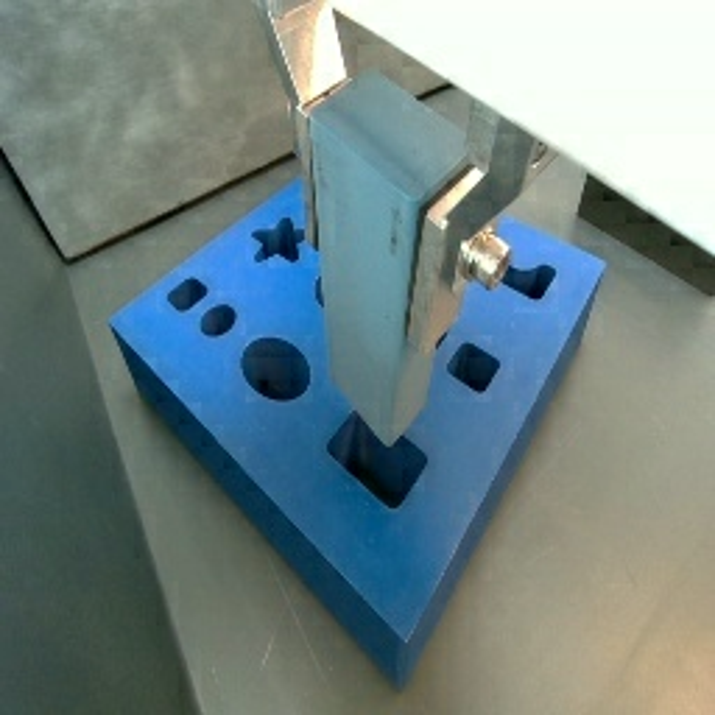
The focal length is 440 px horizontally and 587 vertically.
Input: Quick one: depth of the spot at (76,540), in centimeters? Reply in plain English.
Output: The spot at (76,540) has a depth from the camera of 19.1 centimeters.
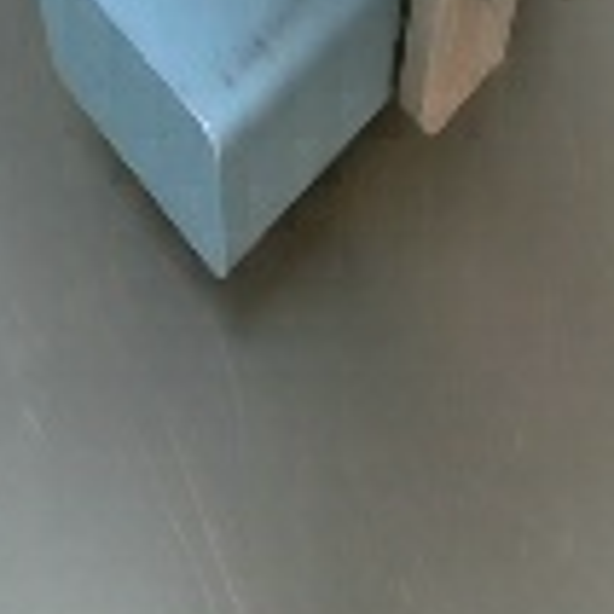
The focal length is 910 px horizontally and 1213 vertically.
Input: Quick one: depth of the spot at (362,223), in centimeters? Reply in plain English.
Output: The spot at (362,223) has a depth from the camera of 15.2 centimeters.
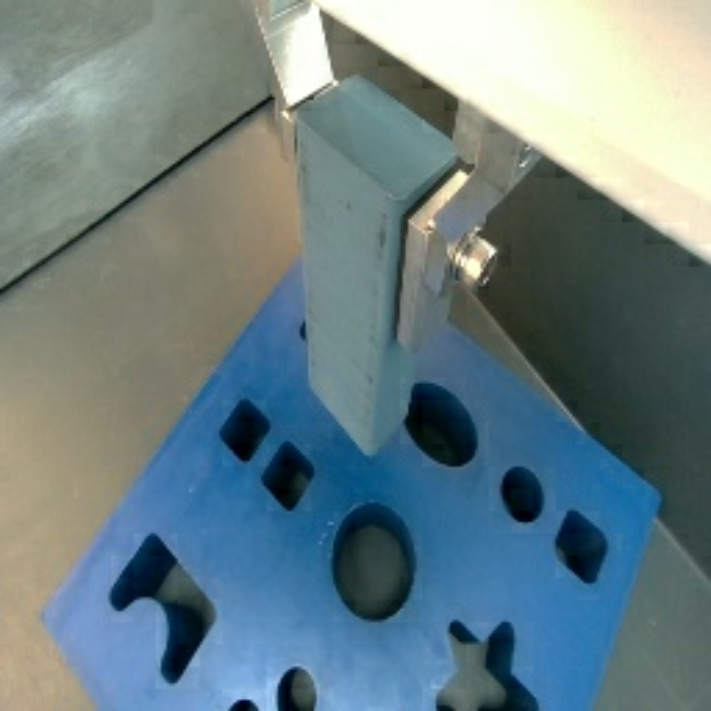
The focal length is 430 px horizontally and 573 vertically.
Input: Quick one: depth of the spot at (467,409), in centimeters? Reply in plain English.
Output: The spot at (467,409) has a depth from the camera of 24.4 centimeters.
